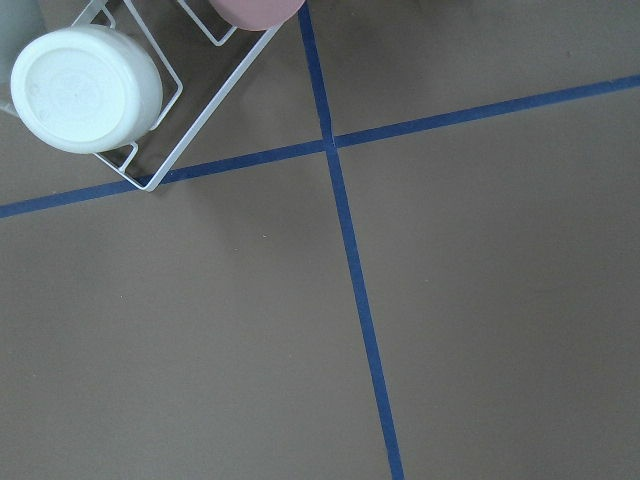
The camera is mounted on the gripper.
Input: What's the depth to the white cup rack located at (208, 111)? A rough figure will do.
Output: Around 0.38 meters
Input: Depth to pixel (280, 383), please. A rough figure will do.
Output: Around 0.38 meters
Input: Camera-to-pixel (530, 282) range? A rough figure will do.
Output: Around 0.38 meters
